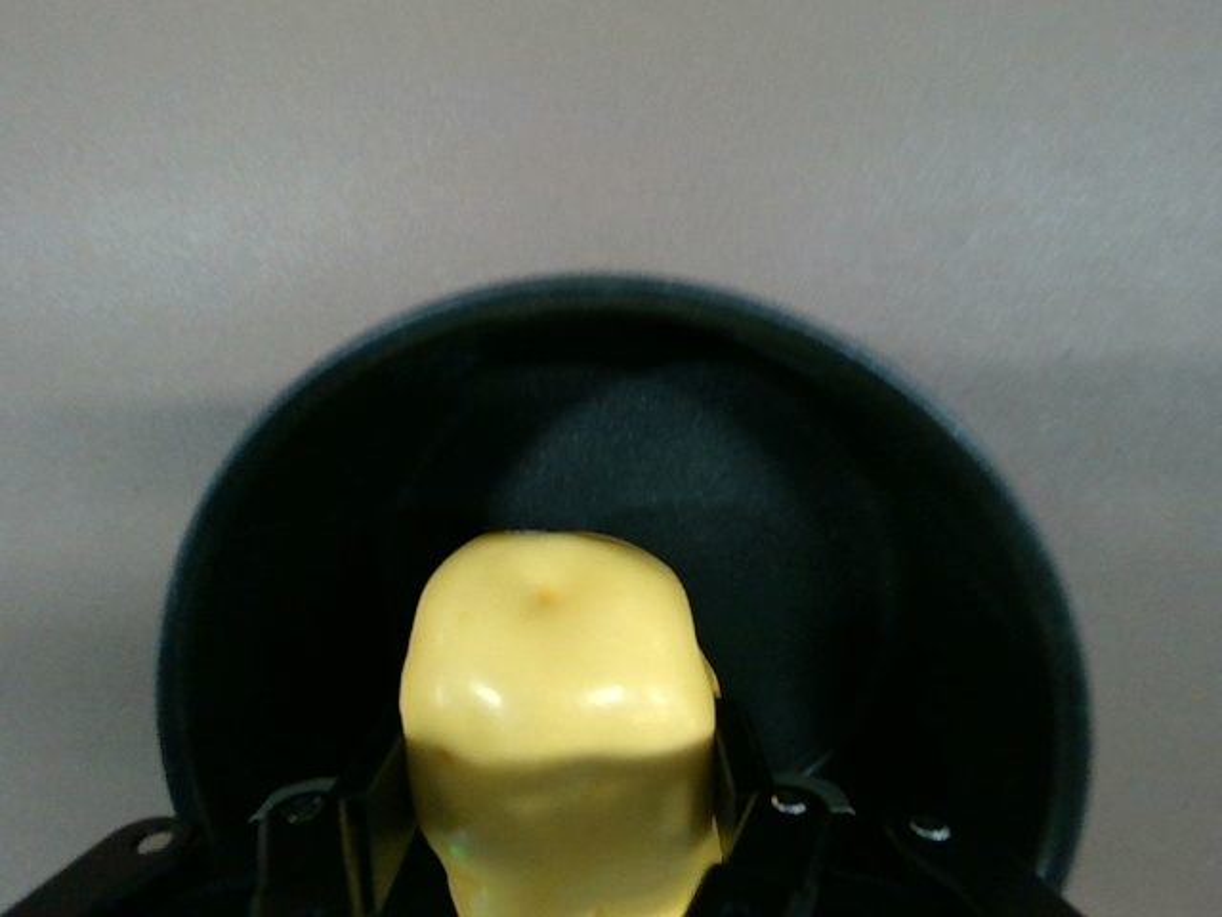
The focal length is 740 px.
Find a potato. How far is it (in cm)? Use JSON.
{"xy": [560, 717], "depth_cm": 13.3}
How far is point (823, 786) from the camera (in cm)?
12.2
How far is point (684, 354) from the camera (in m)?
0.20
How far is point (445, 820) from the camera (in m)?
0.14
